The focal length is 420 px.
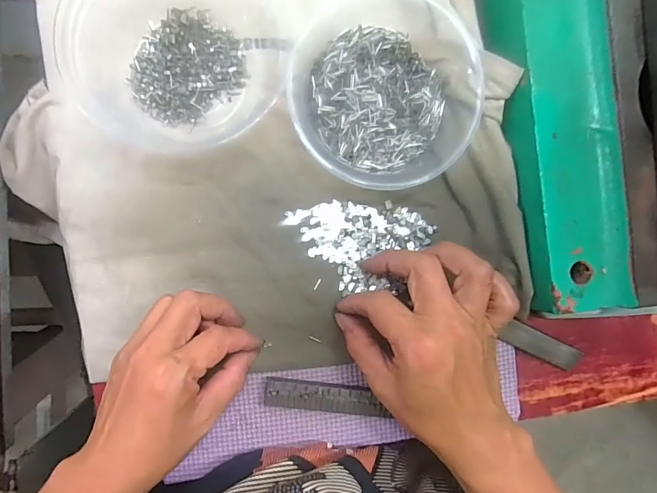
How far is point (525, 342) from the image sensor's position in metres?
0.325

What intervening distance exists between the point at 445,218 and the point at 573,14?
0.480 ft

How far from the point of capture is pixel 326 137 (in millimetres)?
285

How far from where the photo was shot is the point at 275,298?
0.977ft

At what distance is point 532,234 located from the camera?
0.950 feet

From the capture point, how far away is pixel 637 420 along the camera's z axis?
3.851ft

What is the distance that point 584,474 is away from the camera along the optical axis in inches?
46.21

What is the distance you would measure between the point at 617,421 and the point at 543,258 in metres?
1.185

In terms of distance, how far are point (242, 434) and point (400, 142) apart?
23.5 centimetres

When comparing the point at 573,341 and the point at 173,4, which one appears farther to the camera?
the point at 573,341

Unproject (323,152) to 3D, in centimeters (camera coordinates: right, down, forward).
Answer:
(-0.4, -6.1, 27.3)

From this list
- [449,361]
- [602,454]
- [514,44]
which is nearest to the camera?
[449,361]

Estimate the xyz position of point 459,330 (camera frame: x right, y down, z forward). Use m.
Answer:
(0.075, 0.048, 0.245)

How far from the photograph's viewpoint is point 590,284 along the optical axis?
28.2 centimetres

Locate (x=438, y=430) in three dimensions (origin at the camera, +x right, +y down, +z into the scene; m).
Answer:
(0.064, 0.108, 0.249)

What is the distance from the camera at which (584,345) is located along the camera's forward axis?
0.344 m

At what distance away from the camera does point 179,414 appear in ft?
0.758

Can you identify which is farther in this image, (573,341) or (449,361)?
(573,341)

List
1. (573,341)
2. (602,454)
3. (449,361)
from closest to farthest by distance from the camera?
(449,361), (573,341), (602,454)

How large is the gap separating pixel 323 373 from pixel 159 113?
219 mm

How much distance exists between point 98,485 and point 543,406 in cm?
31.6

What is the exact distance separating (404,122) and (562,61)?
102 mm

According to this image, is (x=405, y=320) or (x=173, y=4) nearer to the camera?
(x=405, y=320)
